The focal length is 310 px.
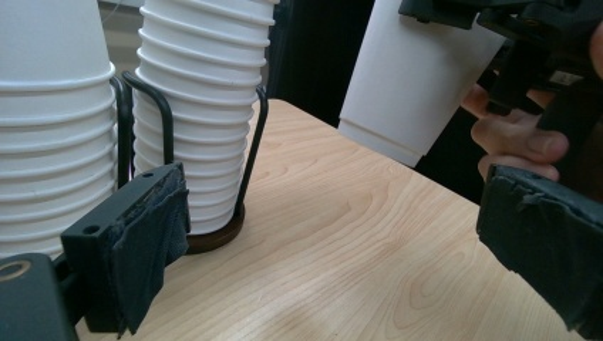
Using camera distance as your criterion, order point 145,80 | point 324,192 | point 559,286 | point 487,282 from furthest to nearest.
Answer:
point 324,192 → point 487,282 → point 145,80 → point 559,286

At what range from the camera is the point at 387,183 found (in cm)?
45.6

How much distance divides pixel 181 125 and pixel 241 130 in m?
0.045

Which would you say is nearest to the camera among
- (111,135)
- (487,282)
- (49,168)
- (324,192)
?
(49,168)

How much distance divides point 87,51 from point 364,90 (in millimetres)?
152

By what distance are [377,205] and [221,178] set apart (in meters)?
0.227

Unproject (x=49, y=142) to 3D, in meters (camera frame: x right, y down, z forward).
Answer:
(-0.117, -0.013, 0.143)

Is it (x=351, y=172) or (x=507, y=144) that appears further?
(x=351, y=172)

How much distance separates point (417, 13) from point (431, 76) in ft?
0.115

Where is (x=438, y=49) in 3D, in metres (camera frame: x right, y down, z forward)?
(0.077, -0.067, 0.171)

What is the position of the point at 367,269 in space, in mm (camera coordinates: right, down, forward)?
(63, 93, 287)

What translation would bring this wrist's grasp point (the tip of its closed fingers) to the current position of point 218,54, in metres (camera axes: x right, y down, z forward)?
(-0.061, -0.078, 0.078)

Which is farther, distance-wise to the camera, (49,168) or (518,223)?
(49,168)

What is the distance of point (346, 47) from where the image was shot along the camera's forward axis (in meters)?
1.350

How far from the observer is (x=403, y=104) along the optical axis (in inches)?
7.37

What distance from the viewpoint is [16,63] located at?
12.5cm

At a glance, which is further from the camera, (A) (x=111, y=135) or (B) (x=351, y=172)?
(B) (x=351, y=172)

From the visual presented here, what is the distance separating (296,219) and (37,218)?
0.713 feet

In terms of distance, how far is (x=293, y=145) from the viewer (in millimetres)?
499

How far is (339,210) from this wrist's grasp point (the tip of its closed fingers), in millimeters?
256

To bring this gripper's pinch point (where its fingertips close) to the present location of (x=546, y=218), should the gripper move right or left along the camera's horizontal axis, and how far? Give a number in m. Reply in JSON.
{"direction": "right", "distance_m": 0.046}

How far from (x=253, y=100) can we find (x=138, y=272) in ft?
0.588

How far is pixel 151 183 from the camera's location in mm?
78

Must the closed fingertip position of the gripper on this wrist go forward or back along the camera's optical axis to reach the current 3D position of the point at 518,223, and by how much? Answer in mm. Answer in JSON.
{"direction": "back", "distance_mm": 36}

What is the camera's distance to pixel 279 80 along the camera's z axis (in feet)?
5.264

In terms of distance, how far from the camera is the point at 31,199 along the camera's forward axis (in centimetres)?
15.1

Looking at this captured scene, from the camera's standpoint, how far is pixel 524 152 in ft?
0.571
